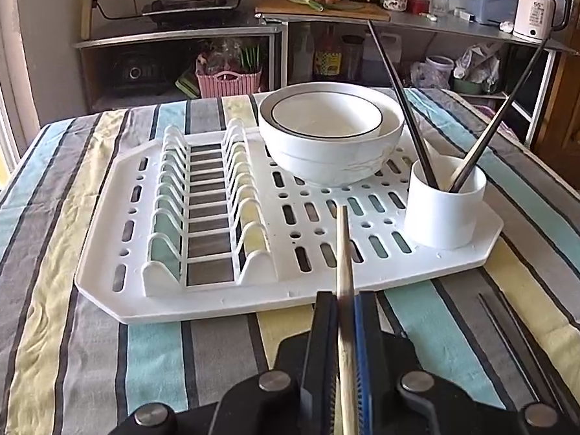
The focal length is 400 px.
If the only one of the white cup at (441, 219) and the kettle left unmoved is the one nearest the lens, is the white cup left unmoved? yes
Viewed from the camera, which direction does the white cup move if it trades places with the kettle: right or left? right
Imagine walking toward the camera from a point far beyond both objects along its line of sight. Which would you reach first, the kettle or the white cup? the kettle
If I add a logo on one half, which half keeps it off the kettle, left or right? left
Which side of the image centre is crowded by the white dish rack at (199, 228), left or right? left
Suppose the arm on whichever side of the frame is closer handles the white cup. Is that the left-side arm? no
